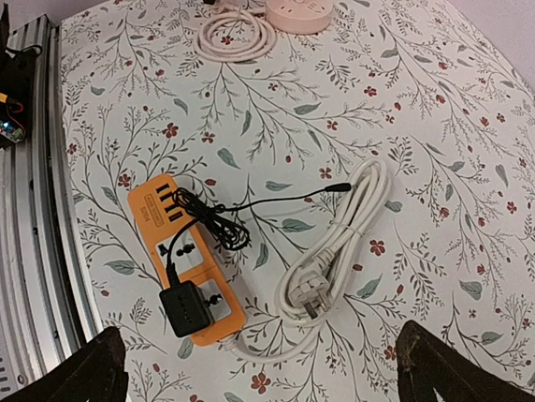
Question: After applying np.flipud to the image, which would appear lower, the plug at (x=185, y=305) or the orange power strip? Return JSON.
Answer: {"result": "the orange power strip"}

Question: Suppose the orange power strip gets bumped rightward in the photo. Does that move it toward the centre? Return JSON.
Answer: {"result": "yes"}

